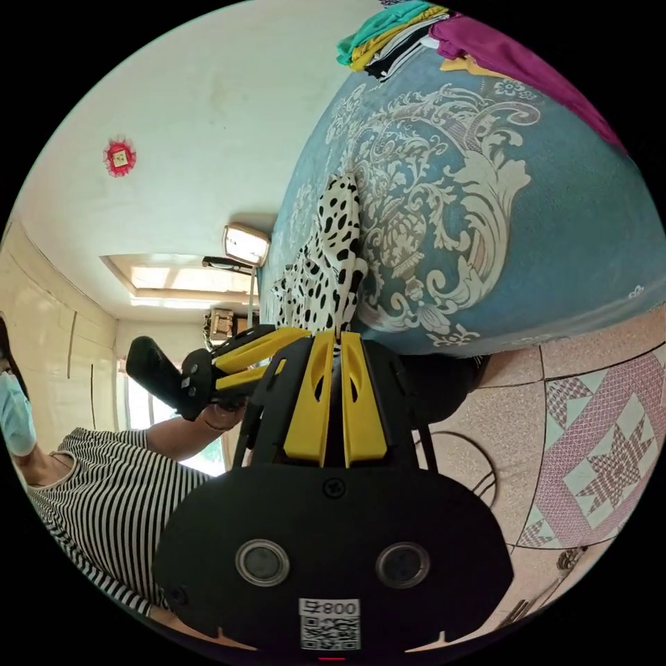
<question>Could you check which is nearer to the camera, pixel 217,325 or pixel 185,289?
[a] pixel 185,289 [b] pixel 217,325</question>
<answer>[a] pixel 185,289</answer>
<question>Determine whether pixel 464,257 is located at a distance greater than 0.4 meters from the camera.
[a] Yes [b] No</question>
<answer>[b] No</answer>
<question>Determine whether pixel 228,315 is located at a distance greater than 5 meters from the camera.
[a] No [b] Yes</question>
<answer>[a] No</answer>
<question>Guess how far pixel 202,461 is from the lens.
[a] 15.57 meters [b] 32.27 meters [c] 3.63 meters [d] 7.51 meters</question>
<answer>[c] 3.63 meters</answer>
